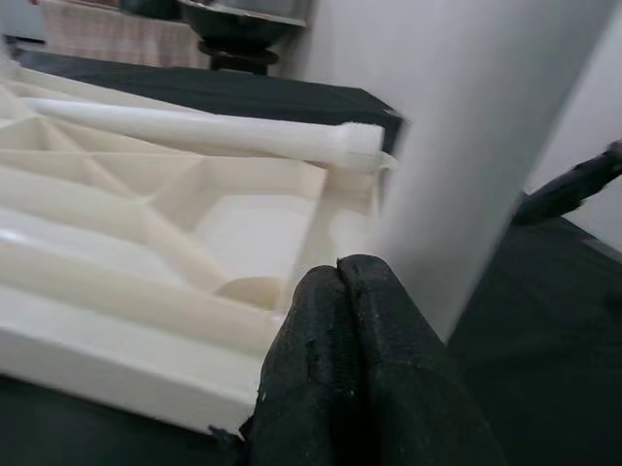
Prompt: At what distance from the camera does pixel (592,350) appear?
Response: 12.1 in

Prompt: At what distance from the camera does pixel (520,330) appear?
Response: 12.3 in

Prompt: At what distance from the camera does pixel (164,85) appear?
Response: 33.8 in

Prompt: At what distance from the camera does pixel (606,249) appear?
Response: 19.3 in

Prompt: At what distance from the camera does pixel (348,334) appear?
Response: 2.7 in

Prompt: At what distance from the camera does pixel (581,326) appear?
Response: 13.2 in

